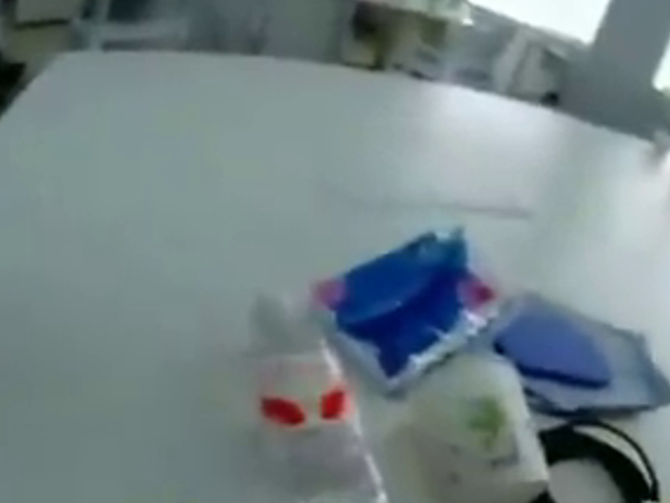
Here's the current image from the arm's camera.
The distance between the lens and the white table seen at (116,233) is 414 mm.
The distance between the lens and the green label seen at (478,424) is 248 mm.
The distance between the lens and the blue packet seen at (403,299) is 352 mm.
The distance between the lens and the red label seen at (285,412) is 235 mm.
The distance between the lens and the spot at (55,344) is 302 mm.
The distance between the lens and the spot at (78,245) is 391 mm.
Comparing the spot at (64,149) with the spot at (97,370), the nearer to the camera is the spot at (97,370).
As for the spot at (466,224) and the spot at (203,85), the farther away is the spot at (203,85).
